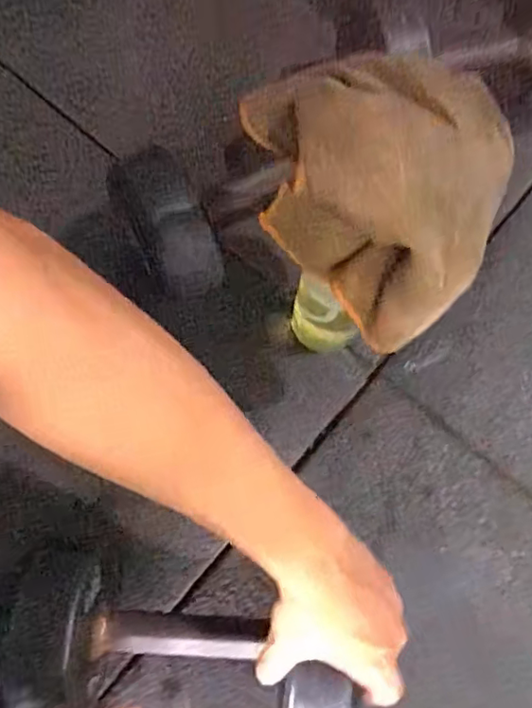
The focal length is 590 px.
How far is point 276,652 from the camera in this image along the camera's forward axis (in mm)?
369

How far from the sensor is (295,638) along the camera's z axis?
0.356m

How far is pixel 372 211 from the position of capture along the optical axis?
33.2cm

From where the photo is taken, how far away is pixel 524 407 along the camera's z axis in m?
0.581

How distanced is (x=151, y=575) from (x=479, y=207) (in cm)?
40.0

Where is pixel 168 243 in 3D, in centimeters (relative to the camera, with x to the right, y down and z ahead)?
(-8.5, -9.5, 52.2)

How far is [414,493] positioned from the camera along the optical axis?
551 mm

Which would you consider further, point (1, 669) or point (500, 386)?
point (500, 386)

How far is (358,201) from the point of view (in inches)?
13.01

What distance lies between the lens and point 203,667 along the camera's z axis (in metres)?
0.494

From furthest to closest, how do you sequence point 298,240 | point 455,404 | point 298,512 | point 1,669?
1. point 455,404
2. point 1,669
3. point 298,240
4. point 298,512

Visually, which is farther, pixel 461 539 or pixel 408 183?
pixel 461 539

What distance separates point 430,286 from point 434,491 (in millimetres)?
258

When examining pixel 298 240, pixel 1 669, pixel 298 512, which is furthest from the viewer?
pixel 1 669

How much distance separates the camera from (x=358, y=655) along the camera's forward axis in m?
0.356

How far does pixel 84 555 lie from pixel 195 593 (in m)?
0.107

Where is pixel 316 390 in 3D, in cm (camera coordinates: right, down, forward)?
(5.0, 3.6, 57.4)

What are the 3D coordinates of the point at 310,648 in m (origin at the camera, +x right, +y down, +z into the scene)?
(0.028, 0.188, 0.362)

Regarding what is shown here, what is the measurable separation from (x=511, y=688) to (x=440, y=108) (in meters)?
0.467

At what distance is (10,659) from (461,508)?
427 millimetres

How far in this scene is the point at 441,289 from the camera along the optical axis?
0.369 meters

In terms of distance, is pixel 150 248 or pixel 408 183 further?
pixel 150 248

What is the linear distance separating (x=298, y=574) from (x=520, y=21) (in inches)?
23.81
